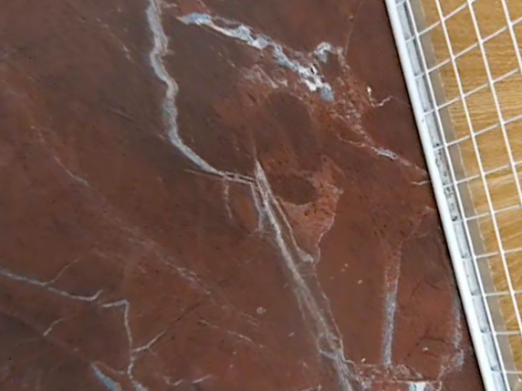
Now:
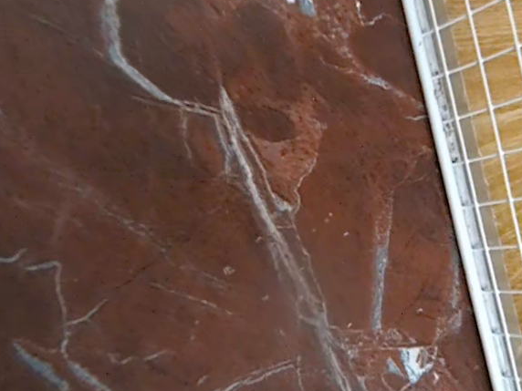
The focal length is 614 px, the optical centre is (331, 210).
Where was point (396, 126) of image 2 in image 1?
[402, 190]
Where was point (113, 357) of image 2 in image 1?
[168, 380]
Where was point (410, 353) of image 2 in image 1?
[417, 386]
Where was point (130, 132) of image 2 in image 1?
[183, 198]
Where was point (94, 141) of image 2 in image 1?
[156, 205]
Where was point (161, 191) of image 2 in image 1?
[207, 245]
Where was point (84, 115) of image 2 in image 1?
[148, 184]
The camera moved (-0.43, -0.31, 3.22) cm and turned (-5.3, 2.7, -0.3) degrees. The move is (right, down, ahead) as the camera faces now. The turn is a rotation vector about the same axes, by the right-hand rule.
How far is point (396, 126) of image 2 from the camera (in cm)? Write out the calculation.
In image 1: (402, 190)
Lens distortion: small, but non-square pixels can throw off triangulation
Depth by eye ≈ 18.7 cm
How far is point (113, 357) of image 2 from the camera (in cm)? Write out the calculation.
In image 1: (168, 380)
Lens distortion: small, but non-square pixels can throw off triangulation
Depth by eye ≈ 13.5 cm
